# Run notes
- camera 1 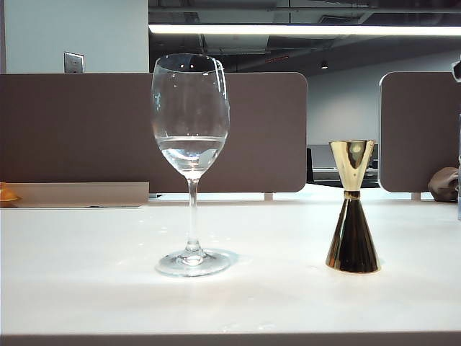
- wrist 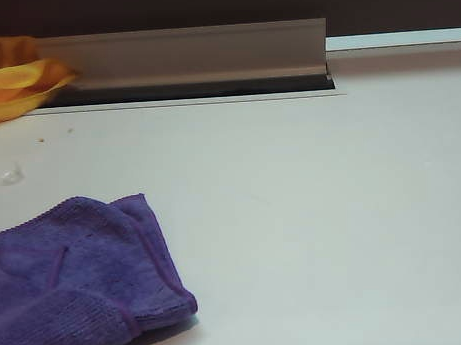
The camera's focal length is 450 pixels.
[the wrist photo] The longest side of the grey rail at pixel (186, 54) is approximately 32.4 cm.
